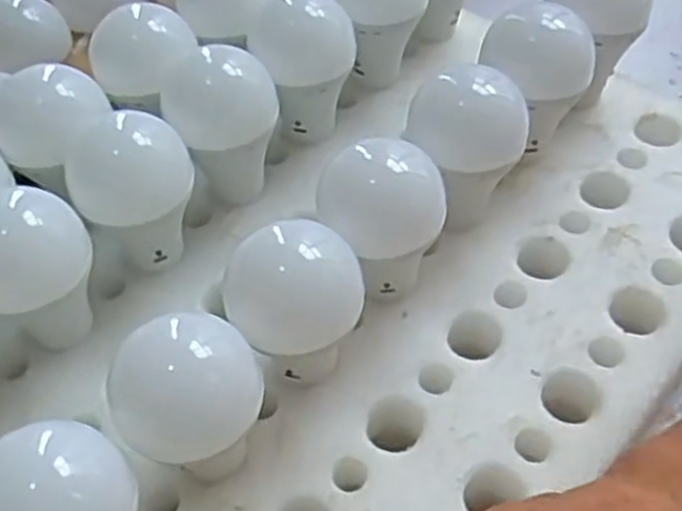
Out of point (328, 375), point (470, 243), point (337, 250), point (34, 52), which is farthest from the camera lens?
point (34, 52)

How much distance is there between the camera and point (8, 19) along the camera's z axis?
58.6 cm

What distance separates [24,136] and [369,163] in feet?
0.64

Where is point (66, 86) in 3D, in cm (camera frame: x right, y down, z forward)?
(-15.5, -9.6, 47.7)

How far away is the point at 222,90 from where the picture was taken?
471 mm

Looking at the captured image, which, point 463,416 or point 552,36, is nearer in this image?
point 463,416

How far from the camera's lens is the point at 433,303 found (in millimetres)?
476

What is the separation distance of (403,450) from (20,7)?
40.8cm

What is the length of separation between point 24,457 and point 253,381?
0.318 ft

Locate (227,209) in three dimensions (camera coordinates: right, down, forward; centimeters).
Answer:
(-7.2, -2.9, 53.3)

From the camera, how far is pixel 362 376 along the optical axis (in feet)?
1.48

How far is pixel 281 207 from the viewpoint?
522 mm

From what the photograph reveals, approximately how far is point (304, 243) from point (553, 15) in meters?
0.22

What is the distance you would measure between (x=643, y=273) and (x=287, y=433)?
0.731 ft

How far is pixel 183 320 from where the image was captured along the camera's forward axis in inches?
14.51

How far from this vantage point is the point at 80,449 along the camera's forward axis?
0.34 metres

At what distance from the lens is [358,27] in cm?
54.2

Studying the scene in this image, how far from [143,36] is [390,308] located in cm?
21.9

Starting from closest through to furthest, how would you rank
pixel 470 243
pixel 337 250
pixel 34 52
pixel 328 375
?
1. pixel 337 250
2. pixel 328 375
3. pixel 470 243
4. pixel 34 52

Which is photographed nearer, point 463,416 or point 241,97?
point 463,416

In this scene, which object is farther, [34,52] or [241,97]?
[34,52]

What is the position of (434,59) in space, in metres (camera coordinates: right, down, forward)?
(0.068, -0.144, 0.618)

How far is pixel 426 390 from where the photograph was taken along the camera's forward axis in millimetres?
445
